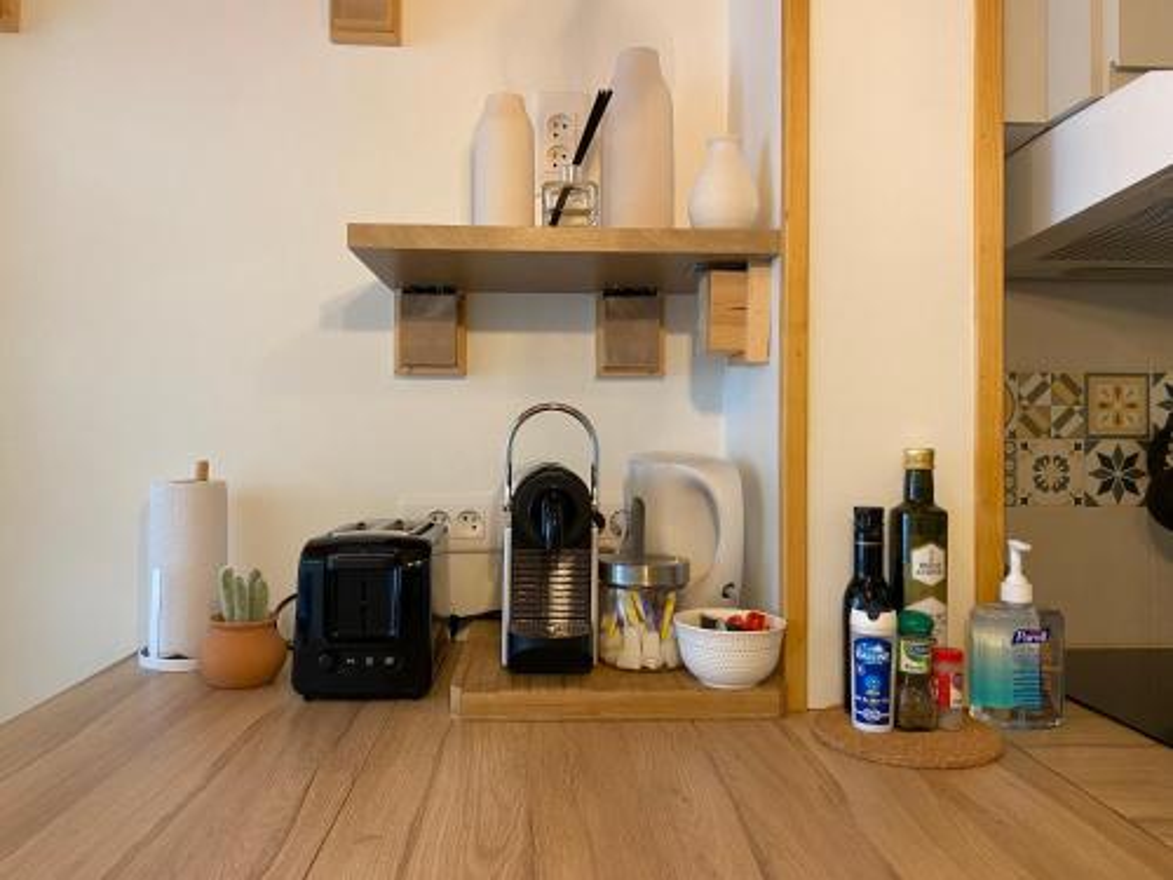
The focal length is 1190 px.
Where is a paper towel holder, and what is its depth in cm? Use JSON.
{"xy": [160, 611], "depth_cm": 146.0}
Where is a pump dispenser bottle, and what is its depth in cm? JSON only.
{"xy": [1016, 655], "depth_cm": 124.7}
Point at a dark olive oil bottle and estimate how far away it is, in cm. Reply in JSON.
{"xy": [864, 585], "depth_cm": 125.2}
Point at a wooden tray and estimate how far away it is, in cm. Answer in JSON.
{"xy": [594, 691], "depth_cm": 129.3}
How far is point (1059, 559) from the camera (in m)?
1.697
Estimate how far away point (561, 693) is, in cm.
128.7
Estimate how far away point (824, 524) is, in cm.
131.7
